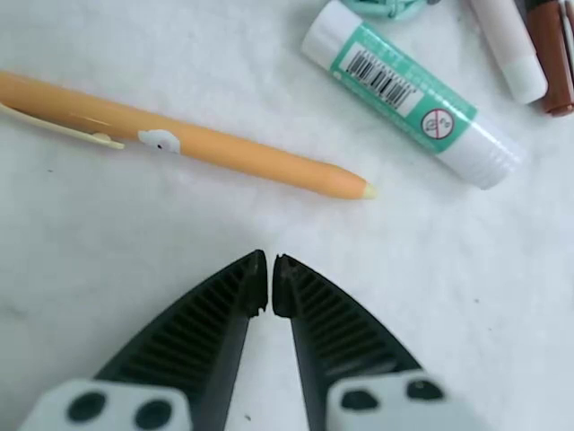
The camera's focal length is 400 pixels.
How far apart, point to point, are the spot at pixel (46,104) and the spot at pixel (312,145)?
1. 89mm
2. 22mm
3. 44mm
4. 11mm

1

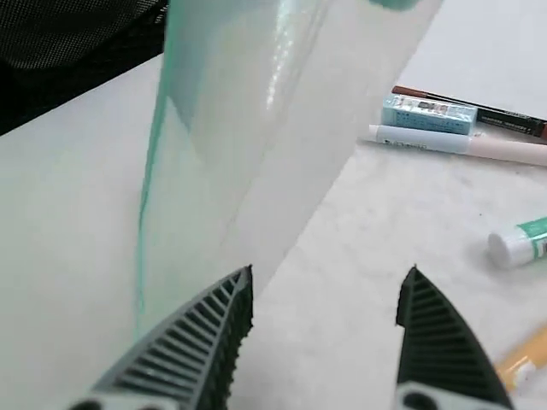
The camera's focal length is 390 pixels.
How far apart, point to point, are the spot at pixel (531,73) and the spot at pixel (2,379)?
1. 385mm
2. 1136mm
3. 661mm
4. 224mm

1

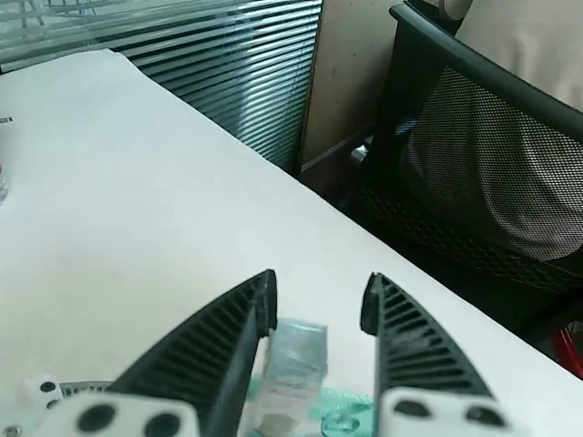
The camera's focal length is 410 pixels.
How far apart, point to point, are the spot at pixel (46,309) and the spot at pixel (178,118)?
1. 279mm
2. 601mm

1

